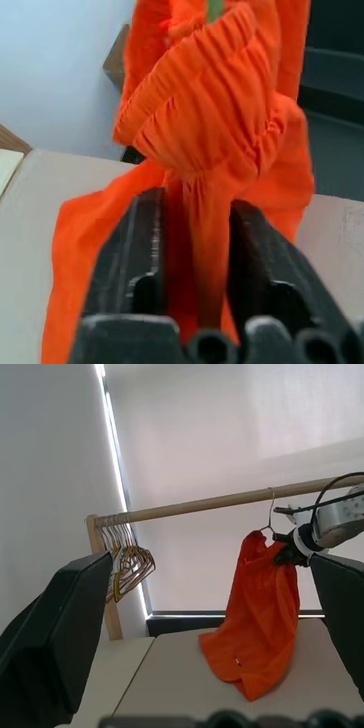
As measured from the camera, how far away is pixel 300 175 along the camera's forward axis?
0.117 meters

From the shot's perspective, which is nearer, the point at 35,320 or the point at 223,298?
the point at 223,298

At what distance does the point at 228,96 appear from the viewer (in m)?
0.067

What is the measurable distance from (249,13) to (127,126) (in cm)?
3.9

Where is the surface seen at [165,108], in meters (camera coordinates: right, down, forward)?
(-0.004, -0.017, 0.069)

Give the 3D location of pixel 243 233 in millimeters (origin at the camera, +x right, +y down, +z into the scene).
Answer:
(14, 11, 68)

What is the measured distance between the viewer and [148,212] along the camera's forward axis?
7.0 cm

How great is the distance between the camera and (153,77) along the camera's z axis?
70 mm

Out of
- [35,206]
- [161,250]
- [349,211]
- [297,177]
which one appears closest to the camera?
[161,250]

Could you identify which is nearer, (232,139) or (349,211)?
(232,139)

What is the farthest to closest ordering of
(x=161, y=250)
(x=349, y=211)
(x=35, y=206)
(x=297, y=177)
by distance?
(x=35, y=206), (x=349, y=211), (x=297, y=177), (x=161, y=250)

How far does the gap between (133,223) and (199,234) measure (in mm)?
15

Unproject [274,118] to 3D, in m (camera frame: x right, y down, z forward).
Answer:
(0.023, -0.016, 0.077)

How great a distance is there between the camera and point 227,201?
0.070m

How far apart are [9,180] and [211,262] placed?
418 millimetres

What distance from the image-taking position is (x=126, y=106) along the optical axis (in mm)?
78

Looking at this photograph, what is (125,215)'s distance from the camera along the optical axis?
71 millimetres

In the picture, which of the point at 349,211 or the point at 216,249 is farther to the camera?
the point at 349,211

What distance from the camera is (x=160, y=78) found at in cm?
6.9

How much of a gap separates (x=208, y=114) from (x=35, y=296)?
12.32 inches

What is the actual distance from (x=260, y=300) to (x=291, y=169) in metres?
0.062

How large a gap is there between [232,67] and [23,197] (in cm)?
38.6

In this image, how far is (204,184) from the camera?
7.0 centimetres
